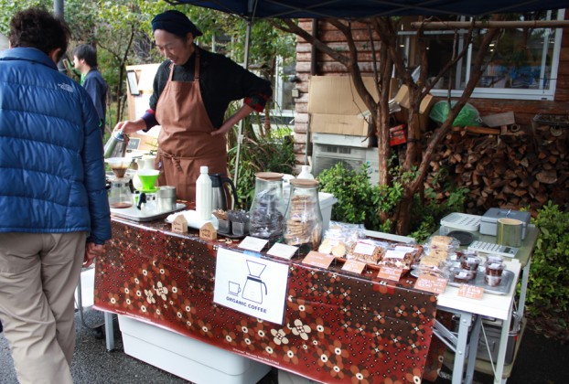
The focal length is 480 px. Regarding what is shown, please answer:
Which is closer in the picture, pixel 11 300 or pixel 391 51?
pixel 11 300

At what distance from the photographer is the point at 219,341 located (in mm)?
2420

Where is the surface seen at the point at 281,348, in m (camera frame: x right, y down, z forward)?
(-0.01, 0.72, 2.20)

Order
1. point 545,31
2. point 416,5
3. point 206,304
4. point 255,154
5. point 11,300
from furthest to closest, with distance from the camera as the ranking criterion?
point 255,154 → point 545,31 → point 416,5 → point 206,304 → point 11,300

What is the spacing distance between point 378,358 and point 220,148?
184cm

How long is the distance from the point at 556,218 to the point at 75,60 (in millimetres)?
4834

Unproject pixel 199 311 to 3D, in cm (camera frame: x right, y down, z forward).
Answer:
(-43, 61, 246)

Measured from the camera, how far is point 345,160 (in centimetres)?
538

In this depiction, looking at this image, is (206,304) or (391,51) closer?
(206,304)

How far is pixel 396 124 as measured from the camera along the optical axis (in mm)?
5098

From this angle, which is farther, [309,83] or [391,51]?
[309,83]

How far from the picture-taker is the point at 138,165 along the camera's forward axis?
3.16 meters

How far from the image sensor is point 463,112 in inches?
190

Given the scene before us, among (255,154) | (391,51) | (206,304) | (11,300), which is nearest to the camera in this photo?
(11,300)

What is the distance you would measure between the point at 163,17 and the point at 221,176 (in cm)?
102

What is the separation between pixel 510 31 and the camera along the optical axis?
506 centimetres

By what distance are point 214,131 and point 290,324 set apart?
1534 millimetres

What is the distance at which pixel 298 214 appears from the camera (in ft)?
7.43

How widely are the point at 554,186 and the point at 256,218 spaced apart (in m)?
3.36

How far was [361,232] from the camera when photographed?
240 cm

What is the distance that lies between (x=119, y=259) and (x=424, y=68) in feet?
8.99

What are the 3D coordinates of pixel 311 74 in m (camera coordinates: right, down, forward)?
(0.32, -1.40, 5.70)

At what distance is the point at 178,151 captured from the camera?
10.4ft
